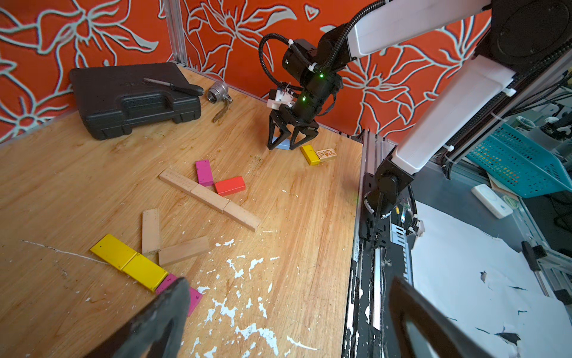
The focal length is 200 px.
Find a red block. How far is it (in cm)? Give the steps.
Pixel: (233, 185)
Edges: (216, 190), (244, 182)
Size in the image = √((244 − 216)² + (190 − 182)²) = 29 px
True size ≈ 6.0 cm
Distance = focal length × true size ÷ size in the image = 200 × 6.0 ÷ 29 = 41.4 cm
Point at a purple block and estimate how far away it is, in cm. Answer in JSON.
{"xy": [203, 164], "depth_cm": 45.2}
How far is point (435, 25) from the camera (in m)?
0.30
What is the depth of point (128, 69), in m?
0.51
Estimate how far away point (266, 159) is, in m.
0.53
